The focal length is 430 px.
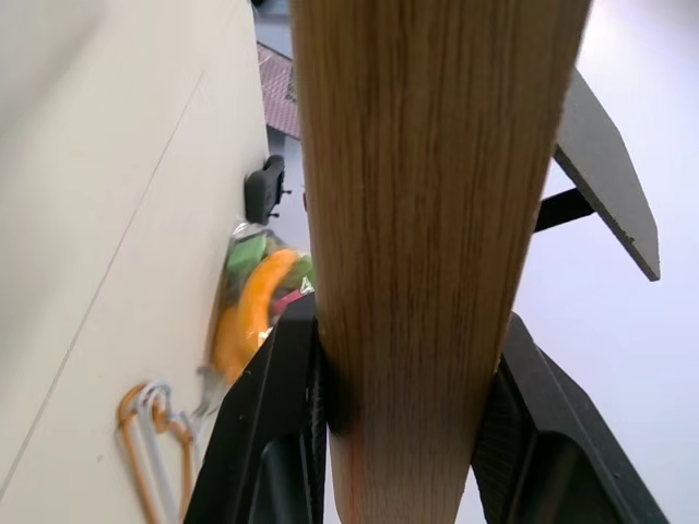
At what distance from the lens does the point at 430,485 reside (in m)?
0.085

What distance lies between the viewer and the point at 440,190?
52 mm

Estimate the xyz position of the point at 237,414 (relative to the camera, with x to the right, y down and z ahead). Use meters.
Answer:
(-0.015, 0.022, 0.062)

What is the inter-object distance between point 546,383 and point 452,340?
1.7 centimetres

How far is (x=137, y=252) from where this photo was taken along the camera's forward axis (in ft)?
0.971

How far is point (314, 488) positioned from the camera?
0.213 ft

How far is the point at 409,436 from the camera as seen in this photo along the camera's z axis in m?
0.075

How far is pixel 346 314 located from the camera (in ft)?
0.205

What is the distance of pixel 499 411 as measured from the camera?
66 mm

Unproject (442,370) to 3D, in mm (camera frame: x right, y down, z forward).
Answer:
(15, 17, 65)

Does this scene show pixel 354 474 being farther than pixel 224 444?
Yes

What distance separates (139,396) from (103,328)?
65 millimetres

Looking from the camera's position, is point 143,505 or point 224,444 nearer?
point 224,444

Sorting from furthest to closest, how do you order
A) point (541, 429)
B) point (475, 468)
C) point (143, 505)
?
point (143, 505), point (475, 468), point (541, 429)

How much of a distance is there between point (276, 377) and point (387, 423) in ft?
0.070

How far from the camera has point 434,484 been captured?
84 mm

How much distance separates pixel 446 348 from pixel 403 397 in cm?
1.2

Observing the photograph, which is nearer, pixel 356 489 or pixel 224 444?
pixel 224 444

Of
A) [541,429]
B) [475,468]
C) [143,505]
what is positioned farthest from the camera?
[143,505]

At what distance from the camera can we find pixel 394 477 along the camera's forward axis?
8.4 centimetres

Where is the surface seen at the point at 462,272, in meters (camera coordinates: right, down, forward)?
(0.016, 0.001, 0.057)

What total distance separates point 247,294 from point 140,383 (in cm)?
16.6

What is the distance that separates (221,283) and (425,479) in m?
0.433
